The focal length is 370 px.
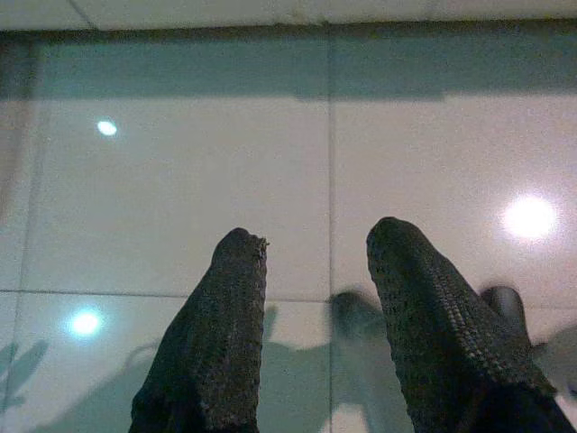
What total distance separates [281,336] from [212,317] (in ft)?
1.834

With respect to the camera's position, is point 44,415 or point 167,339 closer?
point 167,339

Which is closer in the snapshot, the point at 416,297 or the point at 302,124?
the point at 416,297

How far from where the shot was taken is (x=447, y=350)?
0.200 feet

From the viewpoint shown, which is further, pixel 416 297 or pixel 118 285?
pixel 118 285

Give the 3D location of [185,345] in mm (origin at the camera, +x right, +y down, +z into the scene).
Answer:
(-18, 22, 63)

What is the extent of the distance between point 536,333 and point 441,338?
0.631 meters

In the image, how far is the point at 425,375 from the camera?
0.067 metres

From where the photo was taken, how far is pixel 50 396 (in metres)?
0.617

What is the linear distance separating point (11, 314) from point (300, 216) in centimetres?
54.3

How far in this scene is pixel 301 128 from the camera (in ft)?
2.144

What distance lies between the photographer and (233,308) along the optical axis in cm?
6.9

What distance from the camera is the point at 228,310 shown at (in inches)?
2.68

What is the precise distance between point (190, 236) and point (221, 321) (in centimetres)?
59.3

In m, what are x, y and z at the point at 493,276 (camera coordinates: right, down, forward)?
(0.329, 0.092, 0.588)

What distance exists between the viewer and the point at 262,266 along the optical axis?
8.8 centimetres

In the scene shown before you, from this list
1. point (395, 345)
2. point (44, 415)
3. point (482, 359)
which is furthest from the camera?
point (44, 415)

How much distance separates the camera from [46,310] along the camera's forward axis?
0.641m

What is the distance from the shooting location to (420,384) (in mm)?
69

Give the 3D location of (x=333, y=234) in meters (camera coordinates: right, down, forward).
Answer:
(0.071, 0.026, 0.615)

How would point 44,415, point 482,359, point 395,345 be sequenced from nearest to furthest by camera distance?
point 482,359 < point 395,345 < point 44,415

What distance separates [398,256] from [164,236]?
612 mm

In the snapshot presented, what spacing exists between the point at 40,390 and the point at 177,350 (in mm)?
745
